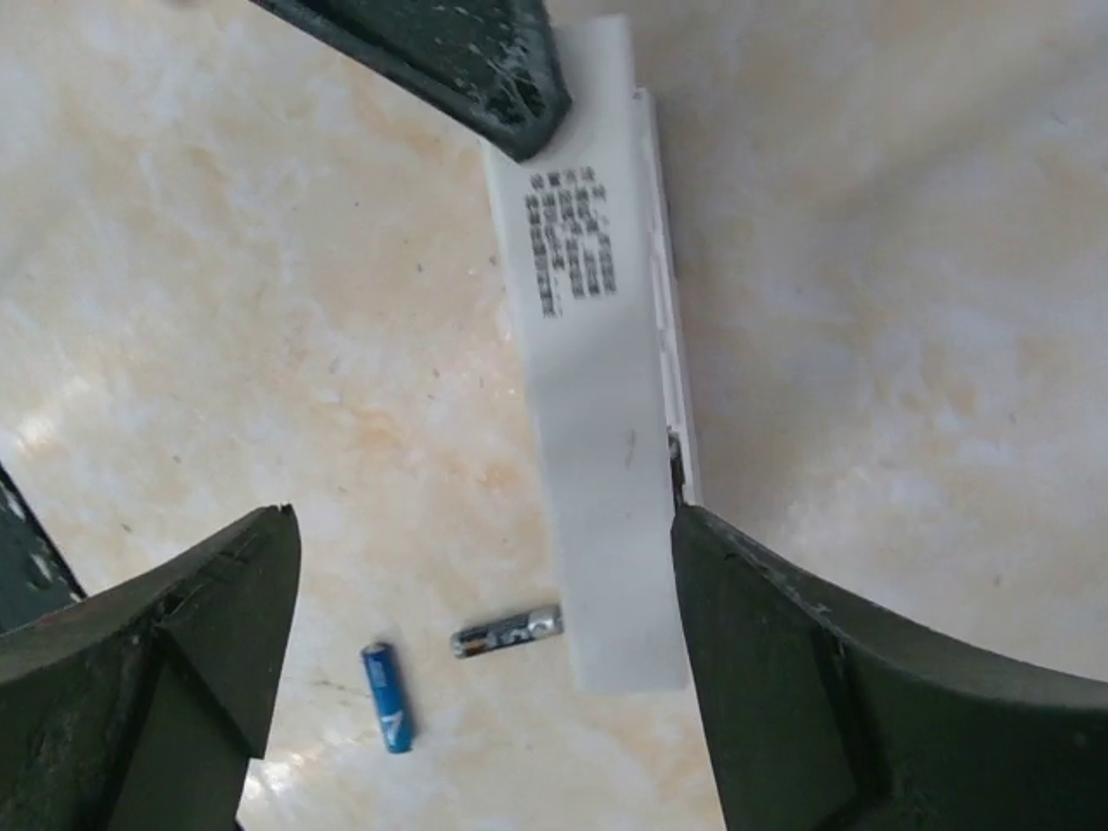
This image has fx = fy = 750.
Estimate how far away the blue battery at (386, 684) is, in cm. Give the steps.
Physical size ≈ 4.4 cm
Opposite edges: (375, 643), (405, 752)
Apparent size = √((405 - 375)² + (752 - 643)²) = 113 px
Depth = focal length · physical size / apparent size = 750 · 4.4 / 113 = 29.2 cm
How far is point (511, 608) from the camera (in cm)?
26.7
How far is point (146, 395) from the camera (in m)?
0.30
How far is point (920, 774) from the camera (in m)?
0.06
